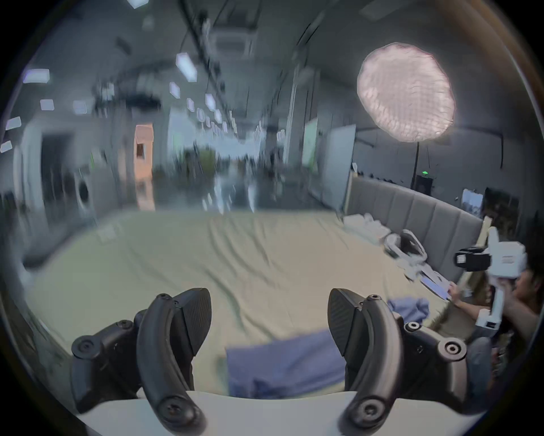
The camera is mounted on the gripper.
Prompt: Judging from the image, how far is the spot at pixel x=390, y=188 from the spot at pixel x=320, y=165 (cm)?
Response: roughly 331.6 centimetres

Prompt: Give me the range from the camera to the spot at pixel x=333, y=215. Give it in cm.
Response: roughly 130.6 centimetres

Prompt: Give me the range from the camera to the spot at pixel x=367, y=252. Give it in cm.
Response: roughly 73.6 centimetres

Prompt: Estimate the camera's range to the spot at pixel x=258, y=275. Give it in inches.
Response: roughly 20.6 inches

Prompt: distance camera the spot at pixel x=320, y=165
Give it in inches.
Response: roughly 155.5 inches

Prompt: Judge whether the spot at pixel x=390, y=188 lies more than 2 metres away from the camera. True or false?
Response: false

